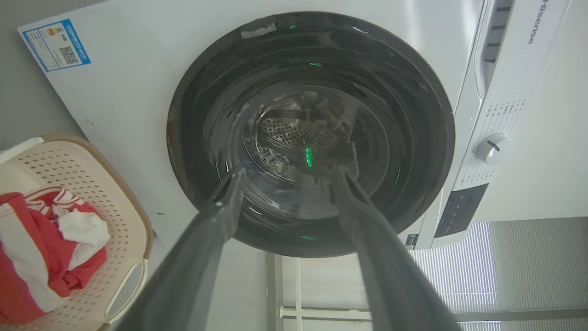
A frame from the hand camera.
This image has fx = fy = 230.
In camera coordinates, the spot at x=493, y=104 has a depth of 36.3 cm.
The distance from the spot at x=99, y=304 to the spot at x=493, y=104 is 76.4 cm.
A straight line from the spot at x=534, y=14 to the spot at x=187, y=113 would be 52.6 cm long.
Taking depth into account, the spot at x=514, y=127 and the spot at x=161, y=33 are 60.9 cm apart.
Of the spot at x=534, y=14 and the spot at x=100, y=22, the camera is farther from the spot at x=100, y=22.
In this image, the depth of the spot at x=161, y=33 is roughly 33.5 cm.
